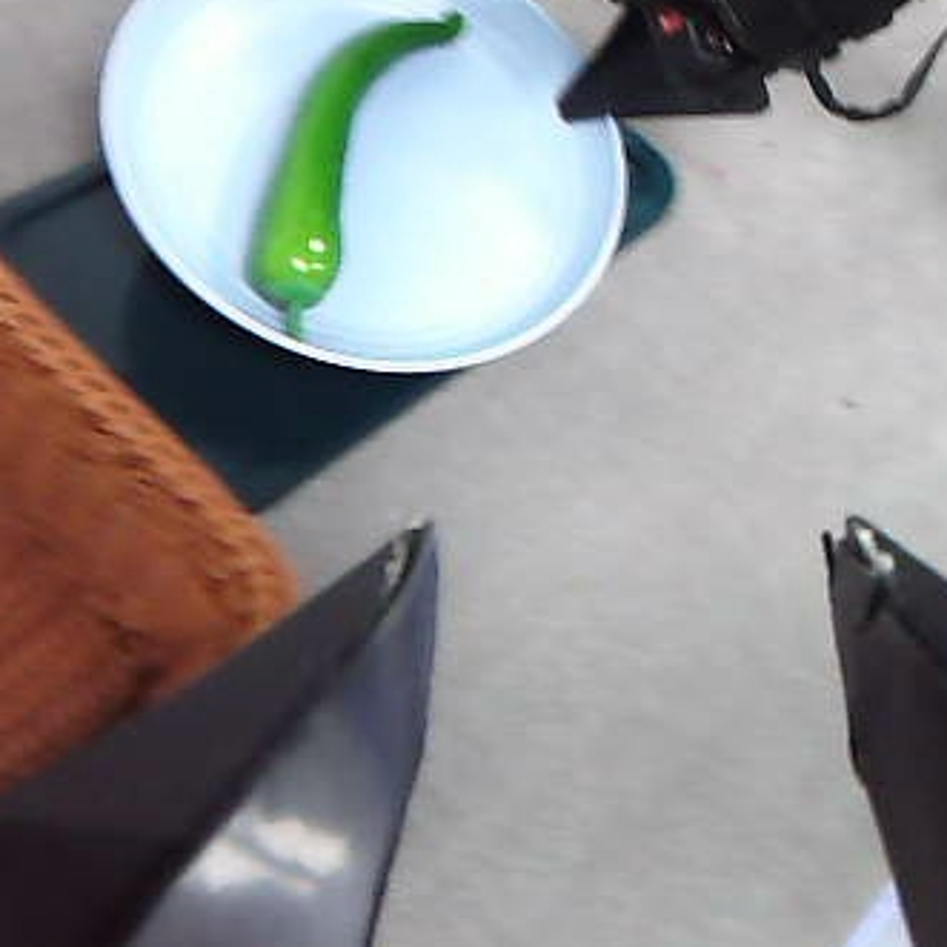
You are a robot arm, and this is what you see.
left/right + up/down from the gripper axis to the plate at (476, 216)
Left by 7.1 cm; down by 9.0 cm.
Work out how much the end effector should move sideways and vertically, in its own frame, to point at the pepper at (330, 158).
Left by 12.7 cm; down by 6.0 cm.
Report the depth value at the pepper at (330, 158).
53.4 cm.
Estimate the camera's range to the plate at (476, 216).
56.4 cm.
